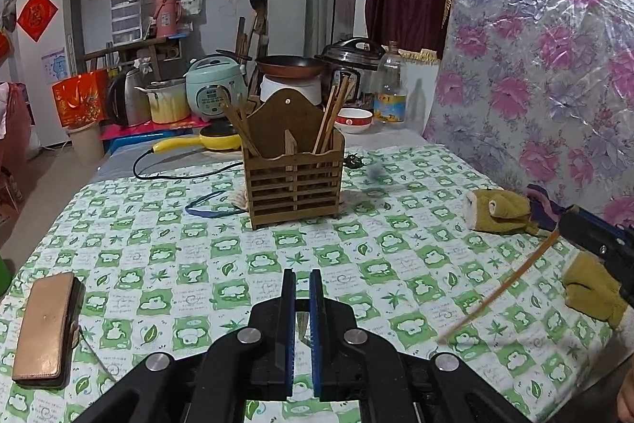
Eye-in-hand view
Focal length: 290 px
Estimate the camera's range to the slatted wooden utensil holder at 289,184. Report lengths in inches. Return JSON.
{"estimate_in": 16.5}

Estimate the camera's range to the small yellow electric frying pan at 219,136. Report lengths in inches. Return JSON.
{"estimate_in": 28.3}

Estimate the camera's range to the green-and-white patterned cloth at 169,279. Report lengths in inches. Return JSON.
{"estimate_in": 13.3}

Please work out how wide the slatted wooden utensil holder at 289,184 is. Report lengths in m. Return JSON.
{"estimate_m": 0.141}

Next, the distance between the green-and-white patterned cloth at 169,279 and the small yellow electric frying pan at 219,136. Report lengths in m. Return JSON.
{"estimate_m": 0.468}

